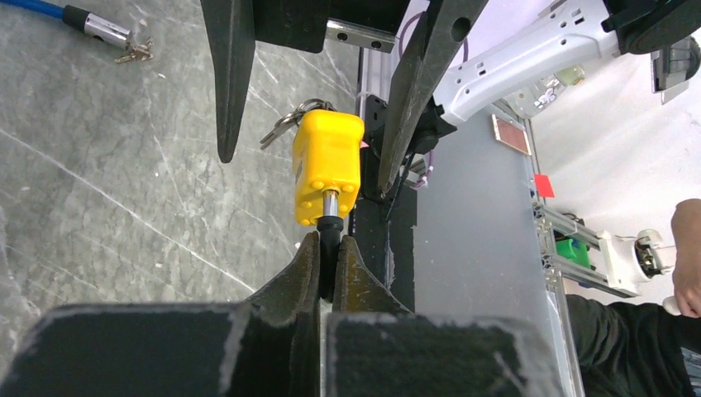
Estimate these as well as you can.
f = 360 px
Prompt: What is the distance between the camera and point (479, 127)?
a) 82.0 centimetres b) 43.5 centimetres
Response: a

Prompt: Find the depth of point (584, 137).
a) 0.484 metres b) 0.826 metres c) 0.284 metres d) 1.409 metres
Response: d

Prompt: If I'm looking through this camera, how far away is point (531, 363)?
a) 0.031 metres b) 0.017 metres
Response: a

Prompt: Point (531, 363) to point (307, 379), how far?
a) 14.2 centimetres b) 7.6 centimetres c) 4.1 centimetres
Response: c

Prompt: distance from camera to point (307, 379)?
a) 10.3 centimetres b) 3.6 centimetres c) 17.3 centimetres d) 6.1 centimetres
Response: d

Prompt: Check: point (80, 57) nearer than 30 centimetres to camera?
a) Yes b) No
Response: b

